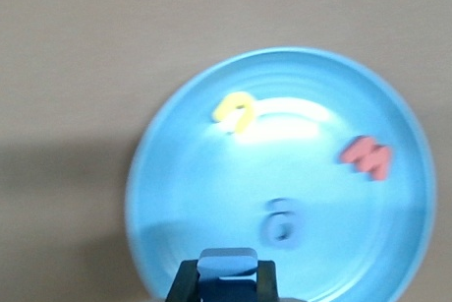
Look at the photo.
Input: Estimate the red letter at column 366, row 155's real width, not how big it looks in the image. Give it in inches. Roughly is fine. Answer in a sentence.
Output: The red letter at column 366, row 155 is roughly 1 in across.
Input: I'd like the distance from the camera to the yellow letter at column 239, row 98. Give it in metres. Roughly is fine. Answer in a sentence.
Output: The range from the camera to the yellow letter at column 239, row 98 is 0.24 m.
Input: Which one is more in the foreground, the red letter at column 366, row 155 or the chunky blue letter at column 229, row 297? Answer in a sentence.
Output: Of the red letter at column 366, row 155 and the chunky blue letter at column 229, row 297, the one in front from the camera's view is the chunky blue letter.
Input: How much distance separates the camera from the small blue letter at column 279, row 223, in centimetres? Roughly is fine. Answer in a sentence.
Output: From where the picture was taken, the small blue letter at column 279, row 223 is about 26 cm away.
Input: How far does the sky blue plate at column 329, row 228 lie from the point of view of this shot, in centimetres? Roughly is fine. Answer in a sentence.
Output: The sky blue plate at column 329, row 228 lies at roughly 27 cm from the camera.
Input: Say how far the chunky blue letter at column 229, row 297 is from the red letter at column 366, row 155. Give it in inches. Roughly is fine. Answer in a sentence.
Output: A string stretched from the chunky blue letter at column 229, row 297 to the red letter at column 366, row 155 would measure 6 in.
